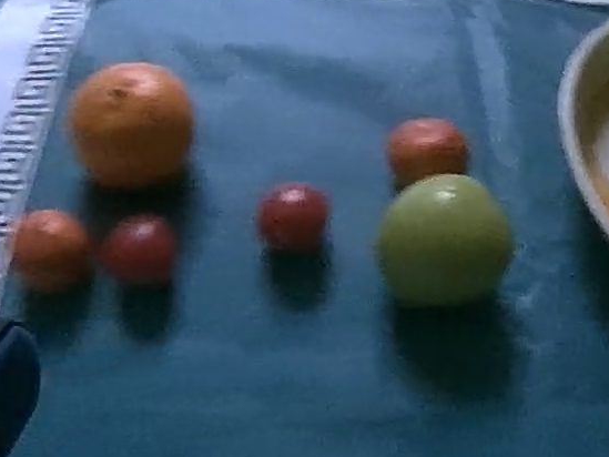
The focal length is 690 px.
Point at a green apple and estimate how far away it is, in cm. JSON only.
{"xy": [443, 240], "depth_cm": 25.9}
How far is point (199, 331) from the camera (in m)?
0.278
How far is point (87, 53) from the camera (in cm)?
37.5
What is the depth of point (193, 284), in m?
0.292
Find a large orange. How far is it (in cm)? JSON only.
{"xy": [129, 121], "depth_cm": 28.9}
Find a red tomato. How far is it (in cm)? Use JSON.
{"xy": [295, 216], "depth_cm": 28.9}
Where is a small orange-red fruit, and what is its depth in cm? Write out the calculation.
Location: (425, 151)
Opposite edges: (386, 160), (464, 139)
Apparent size = sqrt((464 - 386)^2 + (160 - 139)^2) = 81 px
Physical size: about 3.7 cm
Distance from the camera = focal length * physical size / apparent size = 690 * 3.7 / 81 = 31.5 cm
